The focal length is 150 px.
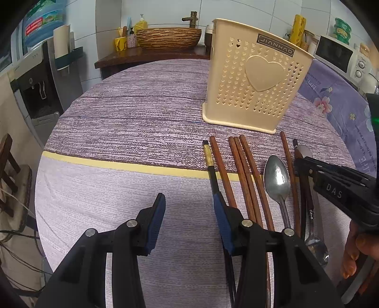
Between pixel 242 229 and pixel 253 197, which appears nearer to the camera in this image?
pixel 242 229

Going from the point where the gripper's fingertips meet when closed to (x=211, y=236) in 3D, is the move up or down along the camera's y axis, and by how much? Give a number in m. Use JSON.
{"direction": "down", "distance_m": 0.036}

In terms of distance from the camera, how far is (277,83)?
0.491 ft

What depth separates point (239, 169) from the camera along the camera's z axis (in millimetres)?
165

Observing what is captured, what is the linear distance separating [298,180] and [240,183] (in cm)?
10.2

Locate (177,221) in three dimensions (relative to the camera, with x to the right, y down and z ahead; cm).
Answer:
(-1.2, 5.8, 12.7)

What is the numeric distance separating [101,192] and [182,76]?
13.24 inches

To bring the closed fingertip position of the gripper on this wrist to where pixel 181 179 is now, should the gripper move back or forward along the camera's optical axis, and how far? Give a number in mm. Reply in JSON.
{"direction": "forward", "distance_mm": 25}

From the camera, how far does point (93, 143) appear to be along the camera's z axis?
176mm

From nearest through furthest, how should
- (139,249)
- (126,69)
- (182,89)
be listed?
1. (139,249)
2. (182,89)
3. (126,69)

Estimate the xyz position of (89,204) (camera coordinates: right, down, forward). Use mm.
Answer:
(-108, 49, 123)

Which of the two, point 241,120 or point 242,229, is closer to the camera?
point 242,229

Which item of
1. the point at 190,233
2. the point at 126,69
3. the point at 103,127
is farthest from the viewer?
the point at 126,69

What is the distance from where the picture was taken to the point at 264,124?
0.21 metres

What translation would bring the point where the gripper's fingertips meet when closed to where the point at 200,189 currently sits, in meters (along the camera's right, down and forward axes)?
(0.011, -0.003, 0.019)

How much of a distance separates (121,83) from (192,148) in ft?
0.91

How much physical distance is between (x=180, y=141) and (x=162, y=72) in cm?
28.3

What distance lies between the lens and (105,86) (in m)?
0.28

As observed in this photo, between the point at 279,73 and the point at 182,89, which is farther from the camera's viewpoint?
the point at 182,89

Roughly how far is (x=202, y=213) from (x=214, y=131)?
0.399 feet

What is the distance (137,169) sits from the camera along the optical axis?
15.7 centimetres

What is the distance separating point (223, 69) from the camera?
0.497 ft

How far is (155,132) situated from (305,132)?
12.23 inches

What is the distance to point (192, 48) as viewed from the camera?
67.2 cm

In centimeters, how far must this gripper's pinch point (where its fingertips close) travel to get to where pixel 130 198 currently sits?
6.1

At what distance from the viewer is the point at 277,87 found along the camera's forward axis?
15.6 centimetres

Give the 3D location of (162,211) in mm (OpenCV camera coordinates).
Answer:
(-21, 39, 101)
